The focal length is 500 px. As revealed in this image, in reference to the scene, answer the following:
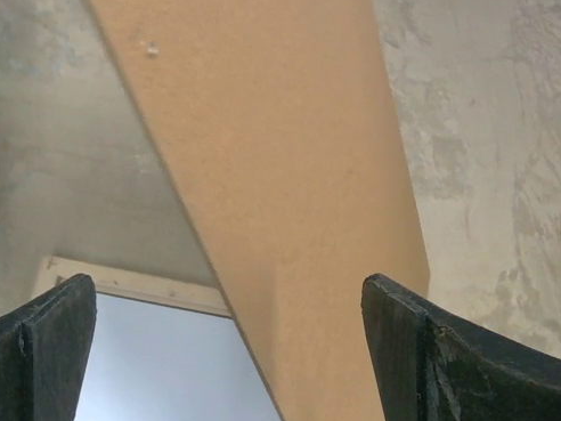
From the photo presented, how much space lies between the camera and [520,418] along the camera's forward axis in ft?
0.229

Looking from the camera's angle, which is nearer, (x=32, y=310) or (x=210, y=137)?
(x=32, y=310)

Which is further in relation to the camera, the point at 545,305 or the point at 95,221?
the point at 545,305

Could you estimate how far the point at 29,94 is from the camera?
45.0 centimetres

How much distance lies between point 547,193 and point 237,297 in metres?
0.521

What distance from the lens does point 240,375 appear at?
42.0cm

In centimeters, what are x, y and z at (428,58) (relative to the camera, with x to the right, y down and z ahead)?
(16.6, -17.2, 58.8)

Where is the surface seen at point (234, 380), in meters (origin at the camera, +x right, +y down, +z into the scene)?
(-0.040, 0.146, 0.418)

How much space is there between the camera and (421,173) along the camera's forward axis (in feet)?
1.760

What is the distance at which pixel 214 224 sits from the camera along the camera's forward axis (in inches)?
5.75

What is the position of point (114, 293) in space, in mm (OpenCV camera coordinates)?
(-142, 71, 410)

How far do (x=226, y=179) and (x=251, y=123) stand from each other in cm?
2.9

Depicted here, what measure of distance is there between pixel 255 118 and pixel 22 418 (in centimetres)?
12.1

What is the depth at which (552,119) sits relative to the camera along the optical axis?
0.609 m

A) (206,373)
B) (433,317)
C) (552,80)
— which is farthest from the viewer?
(552,80)

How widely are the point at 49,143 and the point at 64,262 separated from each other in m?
0.118

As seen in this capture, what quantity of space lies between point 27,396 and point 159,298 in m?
0.330

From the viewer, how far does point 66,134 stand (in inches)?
17.61

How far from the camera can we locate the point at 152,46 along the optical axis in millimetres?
127

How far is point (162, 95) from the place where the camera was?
0.129 meters

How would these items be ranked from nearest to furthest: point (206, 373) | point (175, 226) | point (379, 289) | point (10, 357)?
point (10, 357), point (379, 289), point (206, 373), point (175, 226)

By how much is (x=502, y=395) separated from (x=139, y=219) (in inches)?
15.76
